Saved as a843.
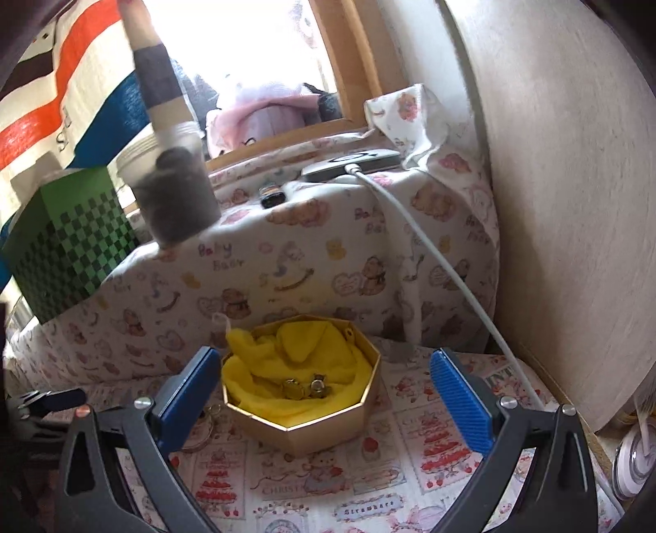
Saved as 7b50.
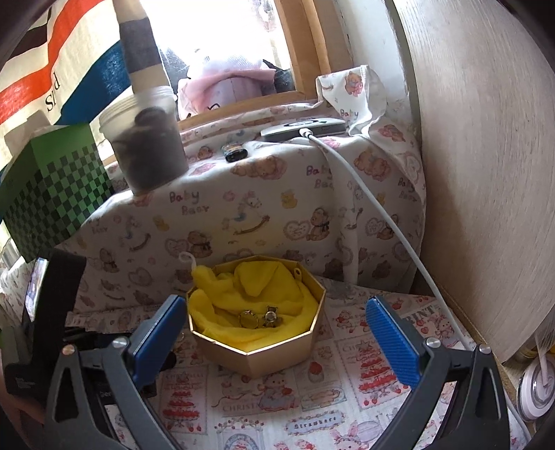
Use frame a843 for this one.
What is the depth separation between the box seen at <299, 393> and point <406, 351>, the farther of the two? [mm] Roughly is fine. approximately 46 mm
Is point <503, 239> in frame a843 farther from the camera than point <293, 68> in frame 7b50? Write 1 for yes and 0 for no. 0
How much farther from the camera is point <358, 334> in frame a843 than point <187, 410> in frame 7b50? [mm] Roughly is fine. 86 mm
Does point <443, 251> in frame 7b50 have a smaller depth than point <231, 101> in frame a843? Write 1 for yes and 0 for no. 1
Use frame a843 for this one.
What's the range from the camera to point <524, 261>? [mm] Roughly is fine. approximately 169 mm
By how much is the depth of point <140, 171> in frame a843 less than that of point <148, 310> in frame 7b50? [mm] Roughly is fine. 75 mm
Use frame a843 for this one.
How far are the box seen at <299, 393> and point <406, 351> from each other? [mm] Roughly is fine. approximately 111 mm
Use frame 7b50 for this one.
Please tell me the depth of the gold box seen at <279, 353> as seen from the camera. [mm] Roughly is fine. approximately 135 mm
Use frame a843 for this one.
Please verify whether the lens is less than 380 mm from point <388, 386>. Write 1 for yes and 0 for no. 1
